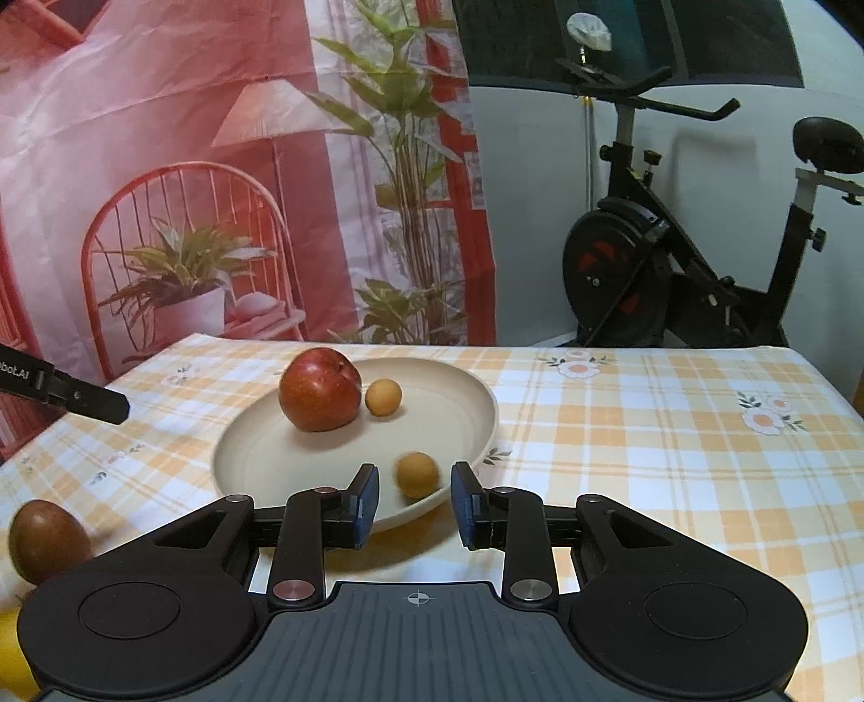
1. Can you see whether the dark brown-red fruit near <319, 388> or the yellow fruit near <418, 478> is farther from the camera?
dark brown-red fruit
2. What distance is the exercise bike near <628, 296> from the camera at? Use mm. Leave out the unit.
1103
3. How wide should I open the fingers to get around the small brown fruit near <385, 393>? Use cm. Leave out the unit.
2.7
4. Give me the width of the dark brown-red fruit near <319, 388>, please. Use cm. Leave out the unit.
6.1
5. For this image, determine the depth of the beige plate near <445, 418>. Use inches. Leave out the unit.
11.4
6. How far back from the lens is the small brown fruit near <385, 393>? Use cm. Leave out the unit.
30.0
